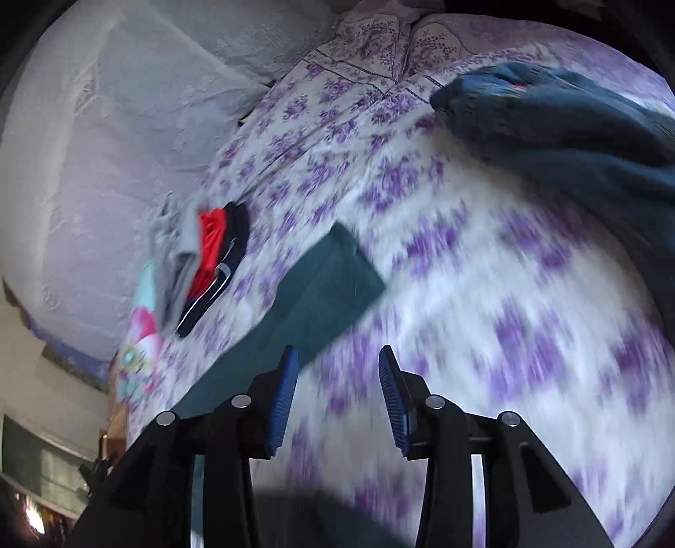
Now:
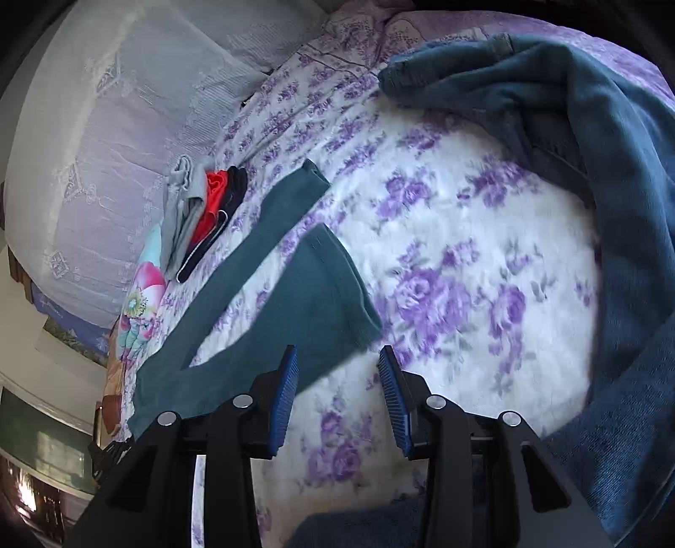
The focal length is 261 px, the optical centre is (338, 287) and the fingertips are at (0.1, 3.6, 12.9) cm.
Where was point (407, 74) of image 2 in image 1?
[510, 119]
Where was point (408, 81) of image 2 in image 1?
[508, 130]
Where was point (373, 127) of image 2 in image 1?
[441, 186]
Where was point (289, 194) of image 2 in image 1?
[318, 286]
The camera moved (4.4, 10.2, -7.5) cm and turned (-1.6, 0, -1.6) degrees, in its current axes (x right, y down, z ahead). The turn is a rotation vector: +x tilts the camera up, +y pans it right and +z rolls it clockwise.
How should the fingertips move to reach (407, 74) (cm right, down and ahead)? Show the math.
In image 1: (510, 119)
Lens distortion: too large to triangulate
Depth ≈ 18.6 cm
Right of the camera ≈ 6.8 cm
Down from the camera ≈ -21.1 cm
From the fingertips = (right, down, depth) − fingertips = (6.8, -21.1, 18.6) − (0.1, 3.6, 12.9) = (6.7, -24.7, 5.7) cm
If I closed now, would that point be between the fingertips? no
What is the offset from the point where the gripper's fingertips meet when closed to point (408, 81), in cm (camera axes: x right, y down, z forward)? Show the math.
In image 1: (508, 130)
Lens distortion: too large to triangulate
Depth ≈ 19.2 cm
Right of the camera ≈ 7.0 cm
Down from the camera ≈ -20.6 cm
From the fingertips = (right, down, depth) − fingertips = (7.0, -20.6, 19.2) − (0.1, 3.6, 12.9) = (6.9, -24.2, 6.3) cm
If I closed now, would that point be between the fingertips? no
